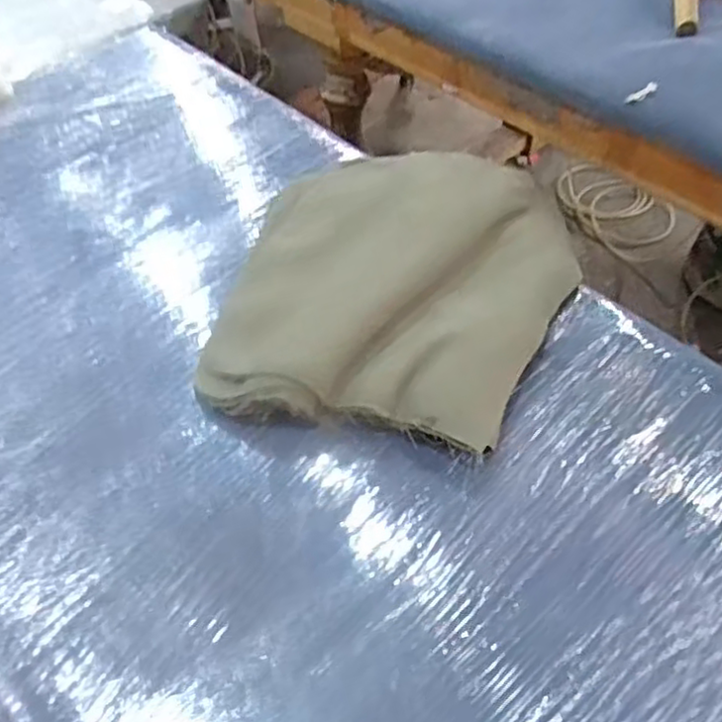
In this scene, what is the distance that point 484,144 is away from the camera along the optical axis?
2.333m

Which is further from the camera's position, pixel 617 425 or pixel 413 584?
pixel 617 425

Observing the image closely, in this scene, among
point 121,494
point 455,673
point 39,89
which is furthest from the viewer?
point 39,89

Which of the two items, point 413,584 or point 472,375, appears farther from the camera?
point 472,375

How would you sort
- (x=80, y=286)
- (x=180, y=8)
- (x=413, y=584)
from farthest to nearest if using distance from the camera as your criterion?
(x=180, y=8) > (x=80, y=286) > (x=413, y=584)

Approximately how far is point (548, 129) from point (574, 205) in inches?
39.27

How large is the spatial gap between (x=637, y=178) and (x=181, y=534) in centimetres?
84.8

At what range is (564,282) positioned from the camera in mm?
992

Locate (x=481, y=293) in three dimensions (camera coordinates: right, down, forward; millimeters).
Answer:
(148, -77, 904)

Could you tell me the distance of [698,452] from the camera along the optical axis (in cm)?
84.4

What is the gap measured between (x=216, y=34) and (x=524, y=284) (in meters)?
2.188

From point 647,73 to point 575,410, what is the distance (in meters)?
0.512

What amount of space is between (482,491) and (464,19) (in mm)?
833

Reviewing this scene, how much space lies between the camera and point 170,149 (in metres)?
1.213

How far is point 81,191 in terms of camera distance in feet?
3.751

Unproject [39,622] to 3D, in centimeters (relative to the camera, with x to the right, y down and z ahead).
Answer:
(-33.7, 27.4, 68.1)

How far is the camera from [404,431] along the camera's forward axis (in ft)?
2.649

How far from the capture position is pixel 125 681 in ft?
2.110

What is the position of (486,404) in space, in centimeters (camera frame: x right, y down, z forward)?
(14.7, 5.6, 83.4)

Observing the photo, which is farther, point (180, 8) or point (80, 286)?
point (180, 8)

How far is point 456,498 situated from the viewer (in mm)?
774

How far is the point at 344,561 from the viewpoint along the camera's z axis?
0.729 meters

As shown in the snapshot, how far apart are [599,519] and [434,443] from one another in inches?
7.80
